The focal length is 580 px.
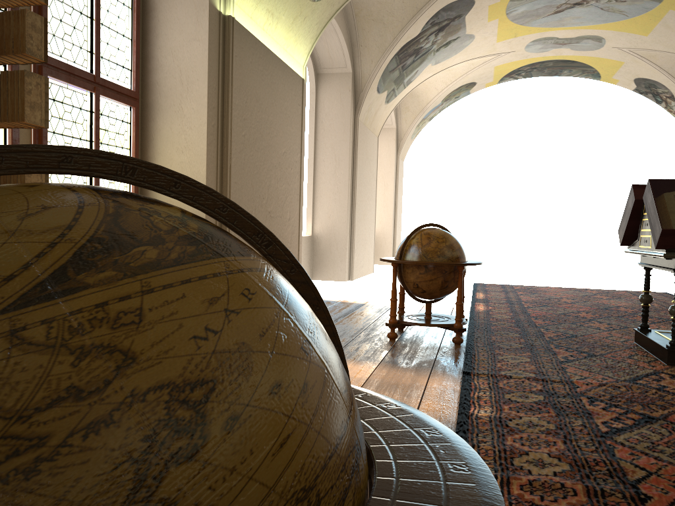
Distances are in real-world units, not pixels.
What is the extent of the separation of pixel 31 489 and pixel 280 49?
9.43m

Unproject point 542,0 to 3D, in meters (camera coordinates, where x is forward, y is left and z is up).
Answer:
(15.22, -5.35, 6.87)

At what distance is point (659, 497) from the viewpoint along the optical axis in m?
2.94

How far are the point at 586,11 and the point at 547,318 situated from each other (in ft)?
35.8

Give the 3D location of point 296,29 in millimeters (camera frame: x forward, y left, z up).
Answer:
(9535, 661, 3831)

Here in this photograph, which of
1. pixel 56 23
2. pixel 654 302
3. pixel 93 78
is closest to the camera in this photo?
pixel 56 23

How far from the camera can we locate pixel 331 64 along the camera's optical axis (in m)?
14.5

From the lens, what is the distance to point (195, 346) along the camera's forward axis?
23.9 inches

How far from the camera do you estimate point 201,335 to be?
0.62 m

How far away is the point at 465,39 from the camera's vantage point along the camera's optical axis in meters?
16.8

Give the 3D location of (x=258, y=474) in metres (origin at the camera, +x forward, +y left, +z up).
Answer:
(0.59, 0.08, -0.21)

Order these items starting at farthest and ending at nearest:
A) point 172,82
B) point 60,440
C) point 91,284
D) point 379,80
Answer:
point 379,80, point 172,82, point 91,284, point 60,440

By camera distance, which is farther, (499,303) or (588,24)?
(588,24)

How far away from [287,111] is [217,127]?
2519 millimetres

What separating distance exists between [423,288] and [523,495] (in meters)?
4.24

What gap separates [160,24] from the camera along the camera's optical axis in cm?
715

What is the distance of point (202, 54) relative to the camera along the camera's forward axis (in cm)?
704

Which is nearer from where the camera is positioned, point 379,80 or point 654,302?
point 654,302

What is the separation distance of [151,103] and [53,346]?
23.9ft

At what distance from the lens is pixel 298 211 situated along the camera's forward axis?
413 inches

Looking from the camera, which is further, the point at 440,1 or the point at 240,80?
the point at 440,1

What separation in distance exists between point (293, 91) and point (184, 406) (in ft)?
32.3

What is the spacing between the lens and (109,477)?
51 centimetres
